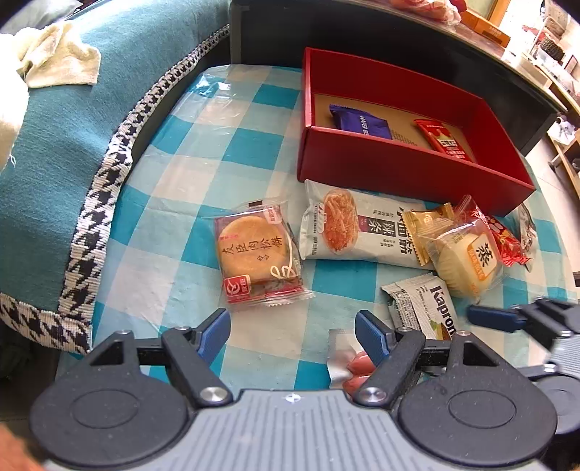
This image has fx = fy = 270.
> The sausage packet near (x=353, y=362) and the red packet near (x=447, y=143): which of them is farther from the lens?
the red packet
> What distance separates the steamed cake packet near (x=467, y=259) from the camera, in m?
0.19 metres
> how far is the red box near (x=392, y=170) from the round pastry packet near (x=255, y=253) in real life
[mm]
143 millimetres
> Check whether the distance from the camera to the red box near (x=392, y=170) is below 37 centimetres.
yep
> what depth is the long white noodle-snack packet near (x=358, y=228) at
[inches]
8 inches
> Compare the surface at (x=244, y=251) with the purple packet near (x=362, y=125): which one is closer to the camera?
the surface at (x=244, y=251)
